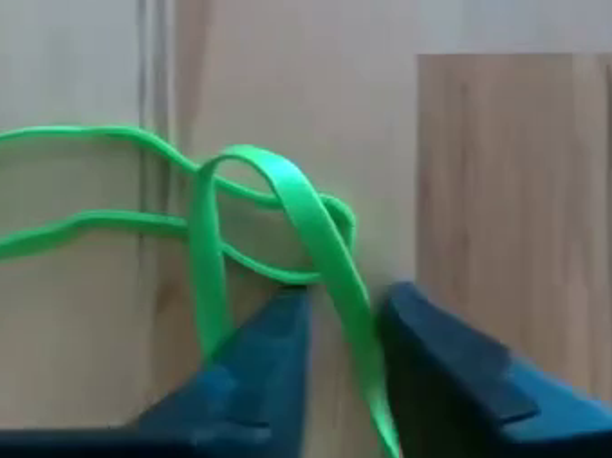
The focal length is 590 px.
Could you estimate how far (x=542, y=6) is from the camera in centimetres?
10.4

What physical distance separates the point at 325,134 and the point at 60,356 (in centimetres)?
6.4

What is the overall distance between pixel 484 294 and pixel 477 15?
0.051 m

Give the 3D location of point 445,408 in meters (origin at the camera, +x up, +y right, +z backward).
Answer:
(-0.021, 0.016, -0.071)

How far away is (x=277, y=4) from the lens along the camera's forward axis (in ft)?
0.336

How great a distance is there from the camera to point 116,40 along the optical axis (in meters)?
0.102

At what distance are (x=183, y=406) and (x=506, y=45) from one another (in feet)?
0.273

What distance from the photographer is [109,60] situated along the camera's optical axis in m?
0.102

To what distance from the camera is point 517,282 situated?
0.363ft

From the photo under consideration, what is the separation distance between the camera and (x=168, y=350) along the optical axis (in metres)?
0.109

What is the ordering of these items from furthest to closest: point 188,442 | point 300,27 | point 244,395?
point 300,27 → point 244,395 → point 188,442

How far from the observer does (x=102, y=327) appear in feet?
0.356

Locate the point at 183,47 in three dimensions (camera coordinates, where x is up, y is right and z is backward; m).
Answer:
(0.032, -0.022, -0.103)

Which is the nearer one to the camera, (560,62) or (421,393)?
(421,393)

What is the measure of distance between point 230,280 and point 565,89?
0.070 metres

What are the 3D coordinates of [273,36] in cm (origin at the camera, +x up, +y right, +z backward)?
(3.4, -0.6, -10.3)

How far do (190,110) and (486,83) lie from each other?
0.176 ft

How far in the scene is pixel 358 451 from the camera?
0.113m

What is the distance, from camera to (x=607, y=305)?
112 mm

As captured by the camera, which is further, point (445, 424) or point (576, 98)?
point (576, 98)

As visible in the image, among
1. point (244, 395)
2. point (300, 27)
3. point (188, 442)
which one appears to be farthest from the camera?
point (300, 27)

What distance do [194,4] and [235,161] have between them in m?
0.029

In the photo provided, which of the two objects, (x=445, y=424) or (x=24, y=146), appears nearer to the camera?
(x=445, y=424)
